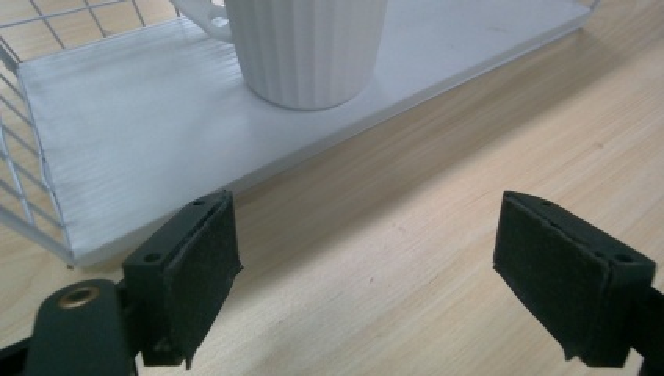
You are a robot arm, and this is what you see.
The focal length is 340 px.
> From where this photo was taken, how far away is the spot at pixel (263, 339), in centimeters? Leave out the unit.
14.2
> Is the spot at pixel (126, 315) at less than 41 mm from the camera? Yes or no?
No.
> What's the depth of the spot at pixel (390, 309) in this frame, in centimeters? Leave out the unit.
15.2
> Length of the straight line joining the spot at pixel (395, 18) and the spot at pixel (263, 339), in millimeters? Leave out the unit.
238
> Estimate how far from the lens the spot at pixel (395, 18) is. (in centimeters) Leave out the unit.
25.8
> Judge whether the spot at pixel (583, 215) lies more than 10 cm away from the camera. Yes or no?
Yes.
